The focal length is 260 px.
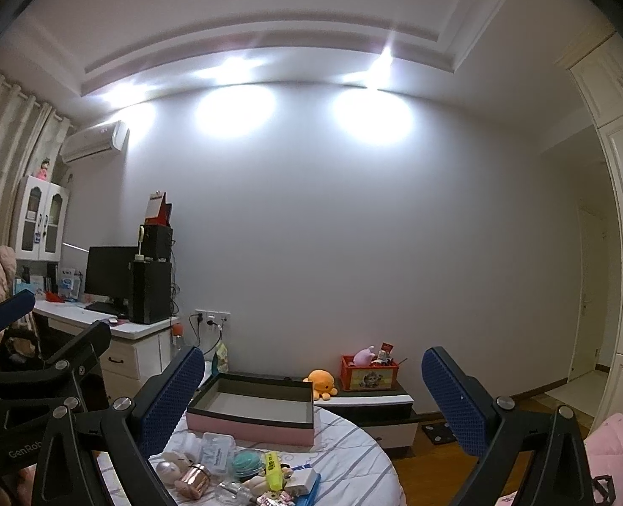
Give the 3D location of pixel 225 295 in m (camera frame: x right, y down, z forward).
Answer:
(-0.547, 0.266, 1.581)

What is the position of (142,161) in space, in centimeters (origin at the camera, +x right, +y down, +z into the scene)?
(-132.9, -75.5, 166.7)

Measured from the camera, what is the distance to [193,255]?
1.600 meters

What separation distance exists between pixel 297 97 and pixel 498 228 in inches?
73.58

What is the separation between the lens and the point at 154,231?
133.0 centimetres

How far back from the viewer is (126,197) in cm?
163.4

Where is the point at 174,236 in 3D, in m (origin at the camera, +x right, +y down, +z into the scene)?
(-0.934, -0.130, 1.610)

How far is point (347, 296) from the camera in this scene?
1603 millimetres

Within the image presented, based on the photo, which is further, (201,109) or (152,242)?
(201,109)

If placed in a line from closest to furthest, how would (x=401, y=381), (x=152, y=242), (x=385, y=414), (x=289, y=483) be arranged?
(x=289, y=483) < (x=385, y=414) < (x=152, y=242) < (x=401, y=381)

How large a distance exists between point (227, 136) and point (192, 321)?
131.6 cm

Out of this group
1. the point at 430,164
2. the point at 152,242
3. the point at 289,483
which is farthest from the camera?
the point at 430,164

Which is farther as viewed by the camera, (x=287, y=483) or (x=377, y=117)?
(x=377, y=117)

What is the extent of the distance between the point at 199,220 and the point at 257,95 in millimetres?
1074

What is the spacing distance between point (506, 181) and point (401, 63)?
1298 millimetres

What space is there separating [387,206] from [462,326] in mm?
1017

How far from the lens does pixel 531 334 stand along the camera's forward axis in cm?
160.8

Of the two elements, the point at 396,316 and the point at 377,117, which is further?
the point at 377,117

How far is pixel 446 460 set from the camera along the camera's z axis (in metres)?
1.003

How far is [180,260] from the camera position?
1595mm

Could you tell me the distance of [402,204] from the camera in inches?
65.98

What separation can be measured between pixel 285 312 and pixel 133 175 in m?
1.602

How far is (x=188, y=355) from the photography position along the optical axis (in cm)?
9.3
